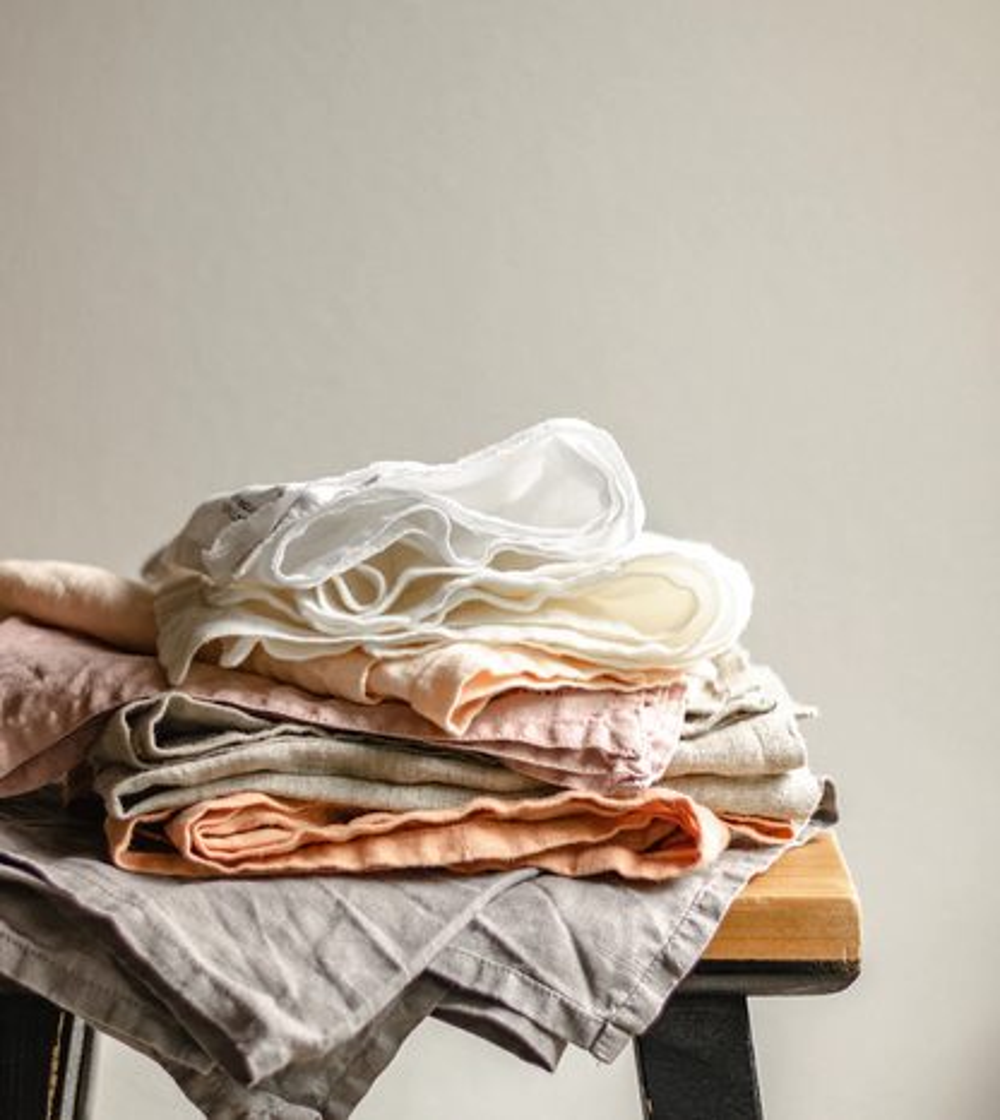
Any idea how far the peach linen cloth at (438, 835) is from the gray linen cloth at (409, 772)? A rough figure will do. I'd say 25 mm.
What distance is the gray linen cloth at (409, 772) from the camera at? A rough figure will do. Around 643 mm.
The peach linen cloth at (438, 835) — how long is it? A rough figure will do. close to 244 mm
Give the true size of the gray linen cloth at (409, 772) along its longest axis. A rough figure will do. It comes to about 261 mm.
